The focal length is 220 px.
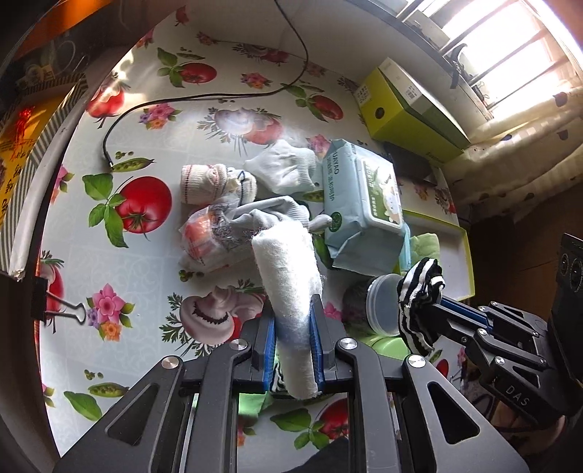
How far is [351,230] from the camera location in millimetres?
235

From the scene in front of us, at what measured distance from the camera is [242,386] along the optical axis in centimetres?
6.5

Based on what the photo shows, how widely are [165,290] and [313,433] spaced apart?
243 mm

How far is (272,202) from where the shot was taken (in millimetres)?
210

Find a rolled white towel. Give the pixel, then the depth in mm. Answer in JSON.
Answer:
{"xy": [288, 277], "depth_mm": 96}

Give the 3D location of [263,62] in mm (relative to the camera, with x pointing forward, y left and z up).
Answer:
(337, 53, 363)

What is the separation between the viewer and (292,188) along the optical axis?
24.6cm

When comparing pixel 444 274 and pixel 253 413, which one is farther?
pixel 444 274

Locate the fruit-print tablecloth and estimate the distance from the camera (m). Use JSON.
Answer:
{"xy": [120, 262], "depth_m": 0.179}

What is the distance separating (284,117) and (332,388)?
349mm

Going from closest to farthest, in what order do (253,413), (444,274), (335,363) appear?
(335,363) → (253,413) → (444,274)

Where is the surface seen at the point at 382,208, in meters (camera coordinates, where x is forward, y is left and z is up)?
(0.238, -0.105, 0.041)

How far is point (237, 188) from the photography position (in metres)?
0.210

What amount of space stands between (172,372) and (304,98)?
426 mm

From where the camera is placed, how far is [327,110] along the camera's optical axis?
1.175 feet

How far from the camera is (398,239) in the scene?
0.827ft

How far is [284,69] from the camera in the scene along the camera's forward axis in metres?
0.353

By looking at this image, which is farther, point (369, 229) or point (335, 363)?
point (369, 229)

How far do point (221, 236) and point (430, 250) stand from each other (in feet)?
0.931
